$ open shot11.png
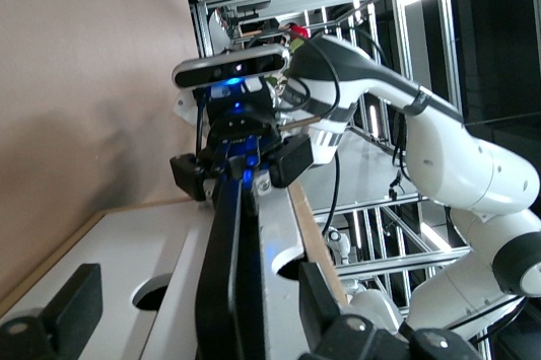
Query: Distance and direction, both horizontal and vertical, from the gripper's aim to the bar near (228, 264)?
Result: right by 0.012 m, up by 0.007 m
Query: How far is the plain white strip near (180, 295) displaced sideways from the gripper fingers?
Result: left by 0.014 m
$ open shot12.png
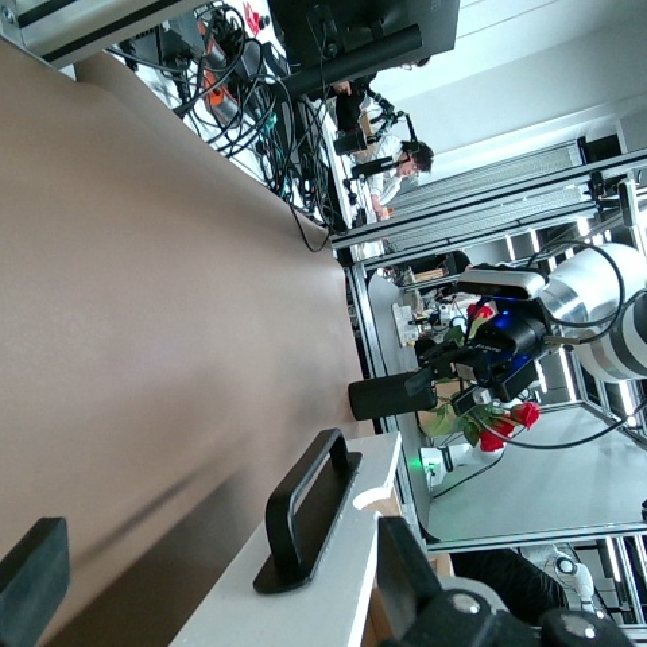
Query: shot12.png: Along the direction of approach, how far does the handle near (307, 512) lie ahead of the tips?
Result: 0.157 m
